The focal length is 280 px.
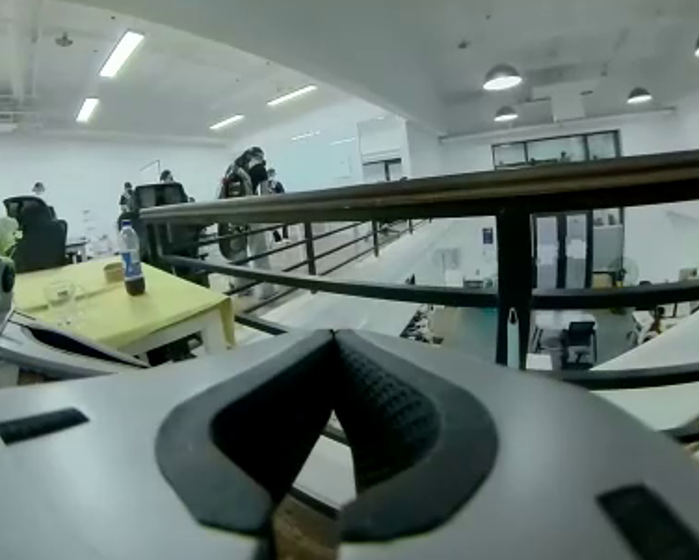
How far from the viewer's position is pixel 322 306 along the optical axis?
2.40 metres

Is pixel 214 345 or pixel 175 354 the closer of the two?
pixel 214 345

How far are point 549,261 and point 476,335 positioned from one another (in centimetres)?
243.2

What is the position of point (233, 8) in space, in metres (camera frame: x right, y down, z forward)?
(-0.822, -1.840, 1.262)

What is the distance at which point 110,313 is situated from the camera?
25.22 inches

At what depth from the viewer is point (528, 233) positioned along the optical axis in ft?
1.45

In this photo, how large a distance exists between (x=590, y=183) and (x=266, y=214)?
71.8 cm

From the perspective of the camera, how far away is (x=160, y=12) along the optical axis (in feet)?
3.15

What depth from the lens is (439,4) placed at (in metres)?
2.34

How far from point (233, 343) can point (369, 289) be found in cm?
45.3

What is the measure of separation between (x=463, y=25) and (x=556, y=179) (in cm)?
408.7

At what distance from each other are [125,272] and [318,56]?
2476mm

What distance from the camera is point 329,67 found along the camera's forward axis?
221.3cm

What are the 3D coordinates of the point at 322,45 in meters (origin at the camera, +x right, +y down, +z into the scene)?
(-0.235, -2.171, 2.028)

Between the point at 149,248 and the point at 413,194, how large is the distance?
1.40 metres

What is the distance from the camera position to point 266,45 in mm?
1621

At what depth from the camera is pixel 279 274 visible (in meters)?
0.81

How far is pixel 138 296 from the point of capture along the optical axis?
2.532 ft

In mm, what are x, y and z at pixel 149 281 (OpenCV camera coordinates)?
(-717, 44, 905)
